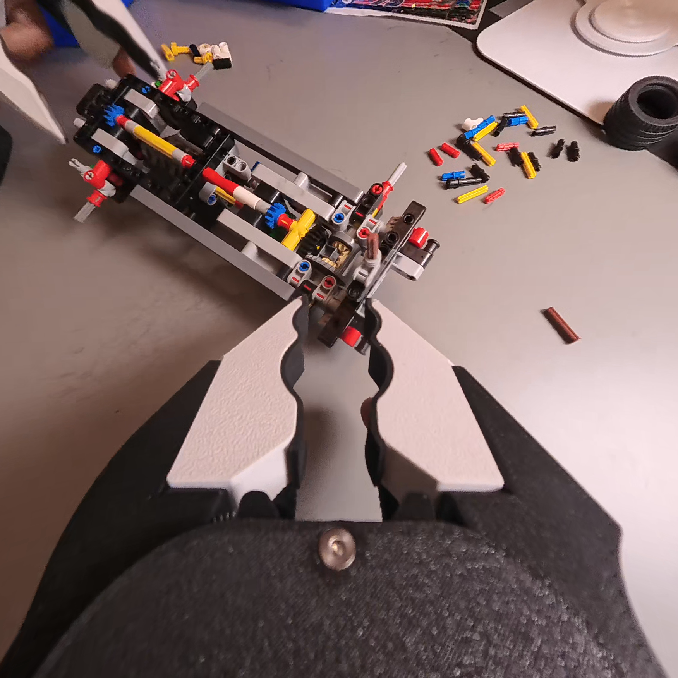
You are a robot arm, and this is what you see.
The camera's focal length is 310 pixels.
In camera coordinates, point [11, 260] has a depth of 23 cm.
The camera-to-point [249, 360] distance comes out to 10 cm.
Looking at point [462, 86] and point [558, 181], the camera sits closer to point [558, 181].
